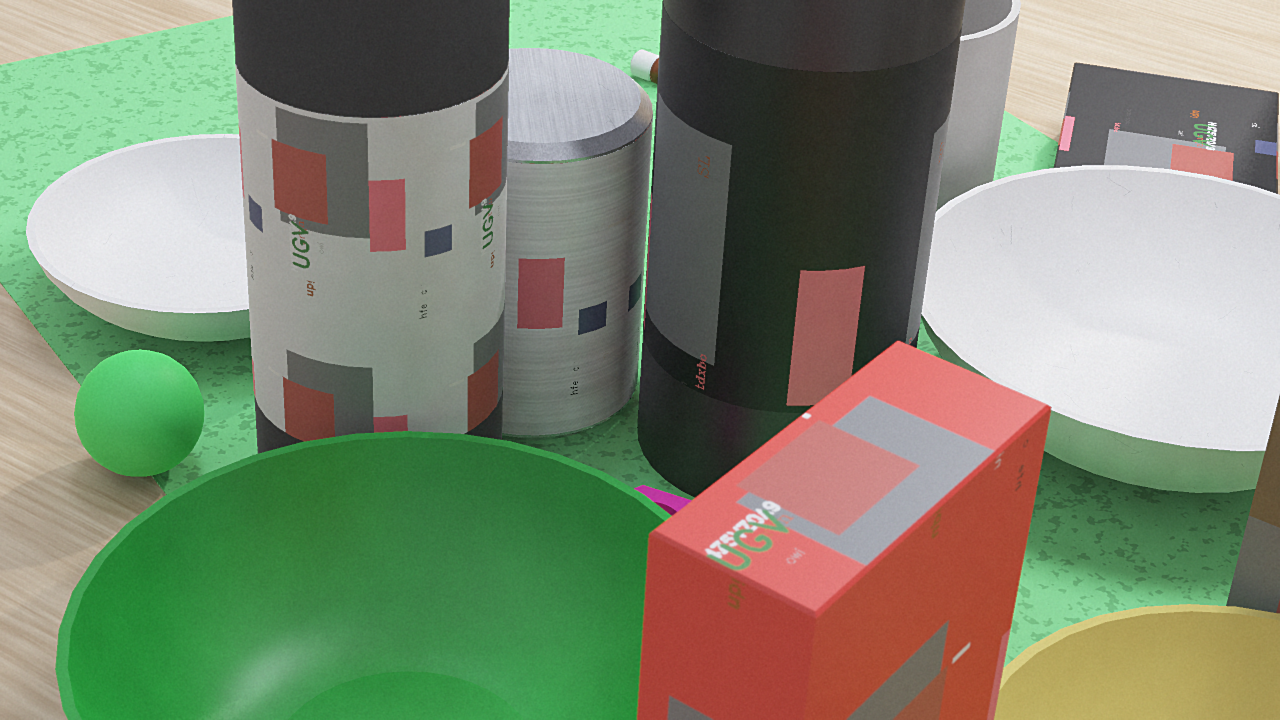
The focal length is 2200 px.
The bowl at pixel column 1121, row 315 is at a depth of 0.793 metres.
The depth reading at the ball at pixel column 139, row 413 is 0.671 metres.
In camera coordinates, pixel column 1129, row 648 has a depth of 0.604 metres.
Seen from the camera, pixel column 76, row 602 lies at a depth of 0.565 metres.
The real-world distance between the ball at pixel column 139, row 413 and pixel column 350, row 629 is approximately 0.103 metres.
